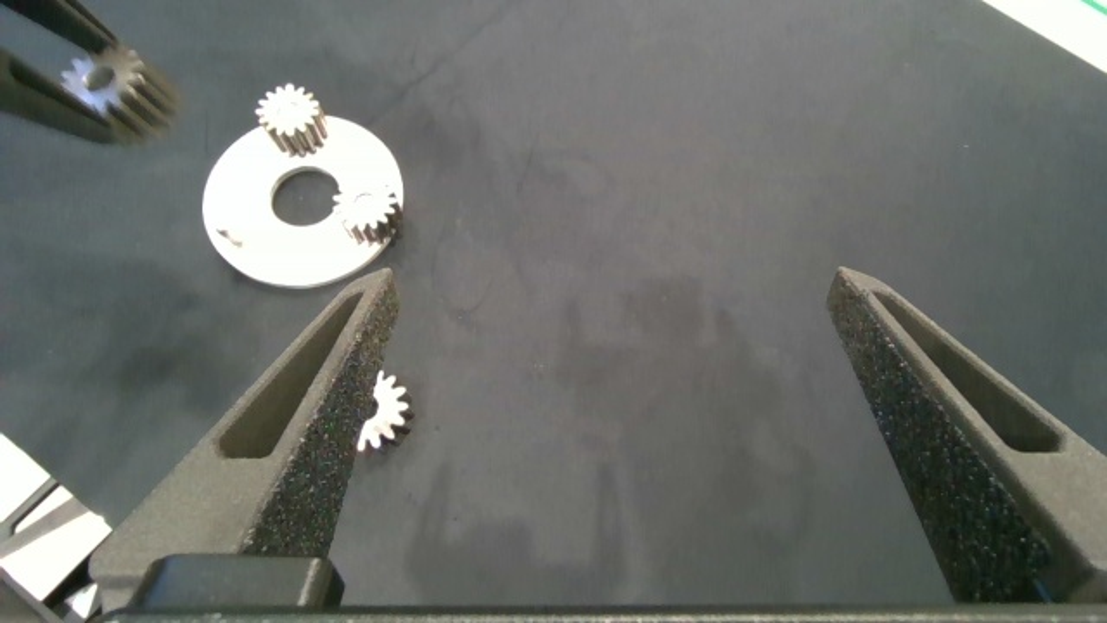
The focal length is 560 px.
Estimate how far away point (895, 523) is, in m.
0.38
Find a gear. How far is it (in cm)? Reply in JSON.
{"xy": [384, 412], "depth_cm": 34.5}
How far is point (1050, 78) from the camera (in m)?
0.52
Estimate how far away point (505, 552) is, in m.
0.35
